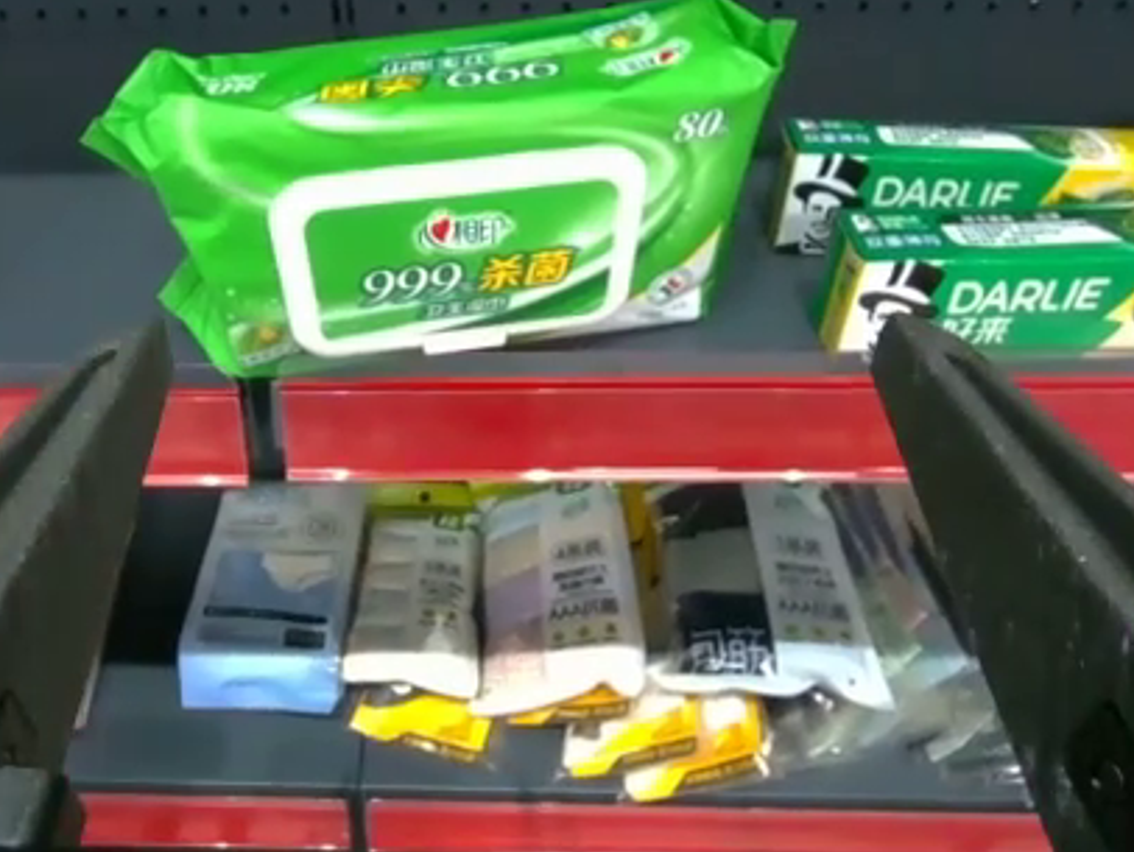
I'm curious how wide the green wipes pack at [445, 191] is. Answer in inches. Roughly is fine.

Best guess: 4in.

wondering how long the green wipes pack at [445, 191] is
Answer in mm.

My estimate is 189mm.

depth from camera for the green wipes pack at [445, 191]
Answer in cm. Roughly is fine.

Somewhere near 29cm.

